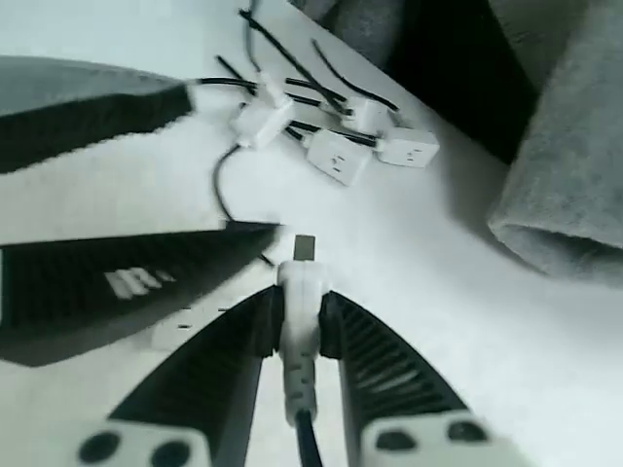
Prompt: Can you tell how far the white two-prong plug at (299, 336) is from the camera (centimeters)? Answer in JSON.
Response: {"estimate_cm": 12.8}

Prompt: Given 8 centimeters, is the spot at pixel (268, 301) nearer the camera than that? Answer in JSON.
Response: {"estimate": false}

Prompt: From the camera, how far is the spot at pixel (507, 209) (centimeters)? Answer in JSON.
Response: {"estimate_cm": 32.0}

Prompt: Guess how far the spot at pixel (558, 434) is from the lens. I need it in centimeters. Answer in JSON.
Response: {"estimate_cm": 30.4}

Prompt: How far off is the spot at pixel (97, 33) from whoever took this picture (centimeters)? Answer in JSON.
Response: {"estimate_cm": 38.0}

